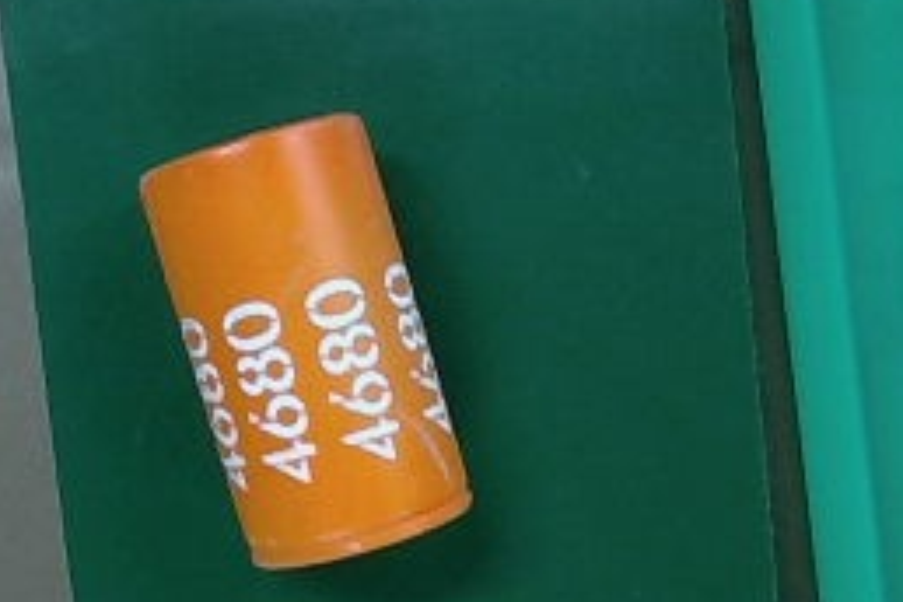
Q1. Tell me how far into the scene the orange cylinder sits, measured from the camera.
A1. Roughly 30.5 cm.

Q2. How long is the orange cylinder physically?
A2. Roughly 8.1 cm.

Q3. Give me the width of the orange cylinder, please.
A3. Roughly 4.7 cm.

